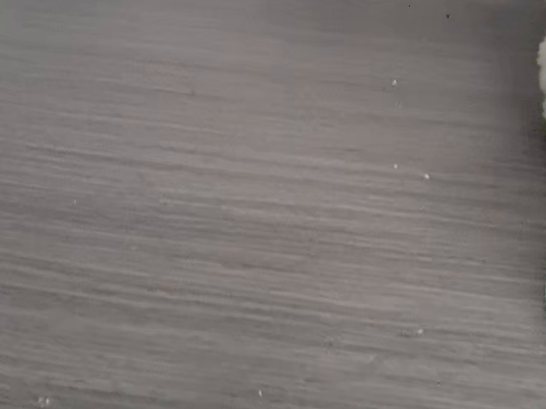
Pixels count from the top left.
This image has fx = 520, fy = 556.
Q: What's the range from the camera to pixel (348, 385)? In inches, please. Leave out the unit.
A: 6.9
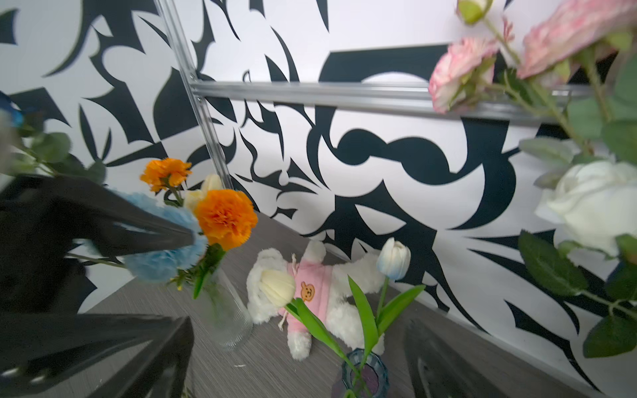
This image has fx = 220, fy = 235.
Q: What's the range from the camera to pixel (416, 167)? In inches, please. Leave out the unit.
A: 15.5
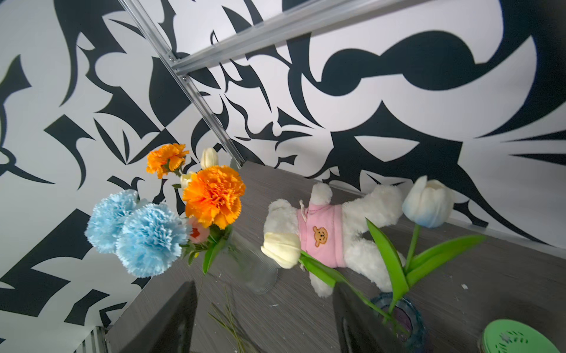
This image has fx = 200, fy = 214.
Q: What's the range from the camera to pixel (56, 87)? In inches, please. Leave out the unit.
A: 18.9
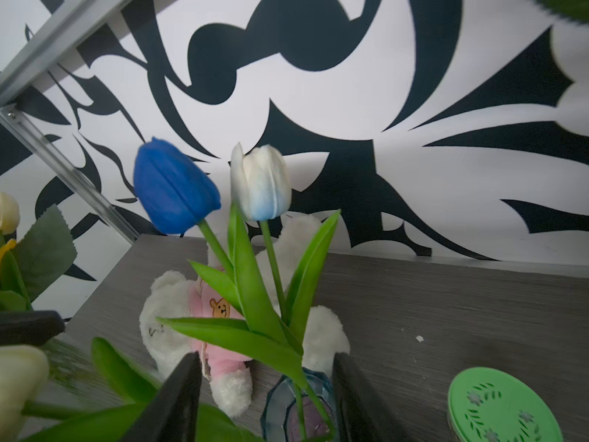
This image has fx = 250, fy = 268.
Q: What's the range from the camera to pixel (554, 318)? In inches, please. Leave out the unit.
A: 11.1
